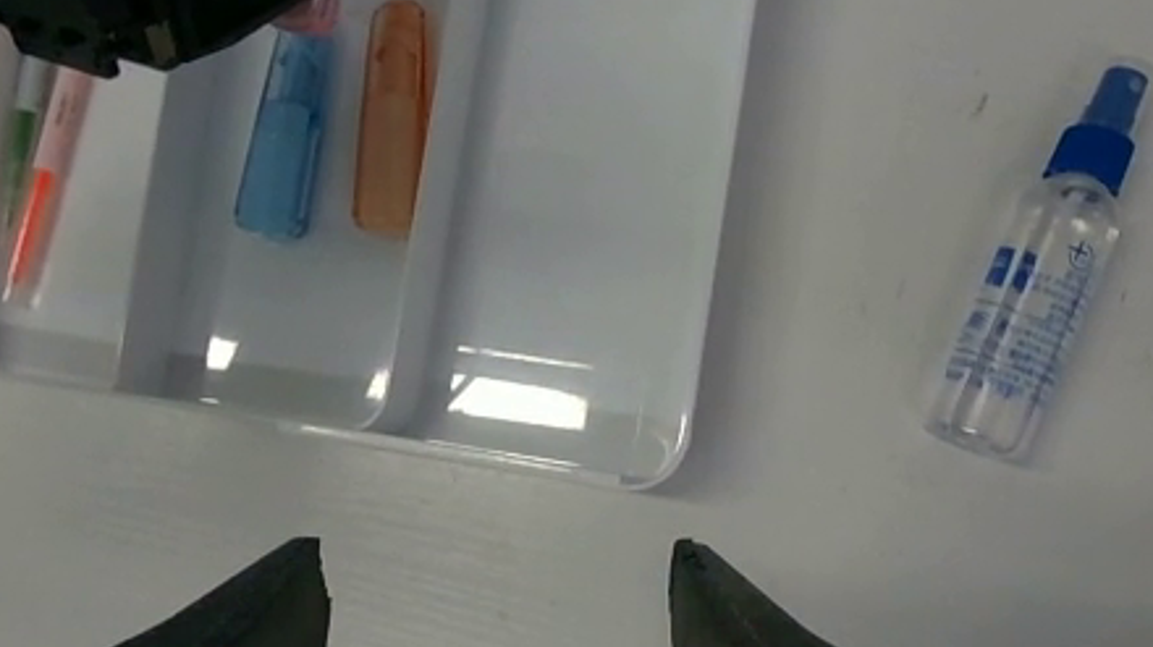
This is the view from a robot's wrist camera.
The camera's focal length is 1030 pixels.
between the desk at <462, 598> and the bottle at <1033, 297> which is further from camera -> the desk
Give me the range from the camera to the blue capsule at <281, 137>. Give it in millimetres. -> approximately 371 millimetres
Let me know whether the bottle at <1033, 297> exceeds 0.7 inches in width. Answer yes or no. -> yes
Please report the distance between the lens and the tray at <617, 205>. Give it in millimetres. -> approximately 364 millimetres
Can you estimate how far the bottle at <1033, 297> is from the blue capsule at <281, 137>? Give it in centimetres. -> approximately 26.0 centimetres
